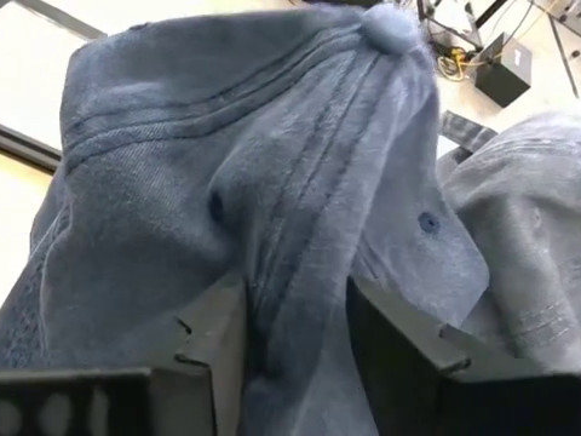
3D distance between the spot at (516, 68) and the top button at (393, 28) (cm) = 284.8
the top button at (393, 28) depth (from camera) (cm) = 11.8
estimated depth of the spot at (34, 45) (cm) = 141.0
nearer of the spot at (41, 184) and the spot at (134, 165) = spot at (134, 165)
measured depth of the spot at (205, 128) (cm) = 11.8
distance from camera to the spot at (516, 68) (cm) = 247.6
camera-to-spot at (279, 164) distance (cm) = 10.6
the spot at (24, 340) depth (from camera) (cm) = 12.2
